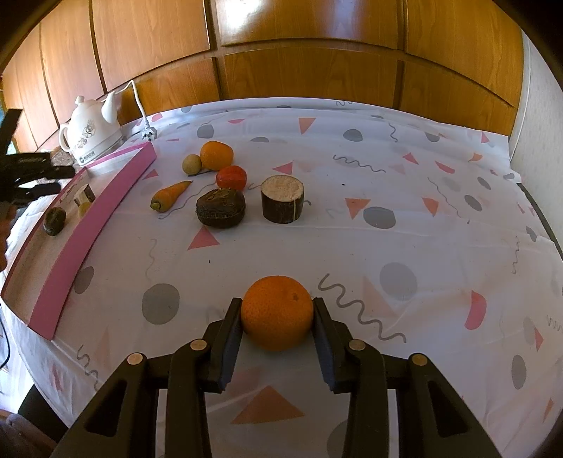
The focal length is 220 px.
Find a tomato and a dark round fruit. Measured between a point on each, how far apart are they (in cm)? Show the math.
Tomato: pixel (231, 177), depth ≈ 19.6 cm
Dark round fruit: pixel (221, 209), depth ≈ 16.3 cm
Difference across the image ≈ 3.6 cm
Depth difference = 19.6 − 16.3 = 3.3 cm
Distance = √(difference across the image² + depth difference²) = √(3.6² + 3.3²) = 4.9 cm
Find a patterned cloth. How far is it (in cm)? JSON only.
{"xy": [417, 236], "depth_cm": 15.5}
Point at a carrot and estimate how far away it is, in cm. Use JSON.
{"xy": [165, 197], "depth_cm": 18.8}
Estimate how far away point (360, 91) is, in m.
0.339
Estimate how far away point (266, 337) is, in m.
0.095
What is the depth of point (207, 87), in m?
0.375
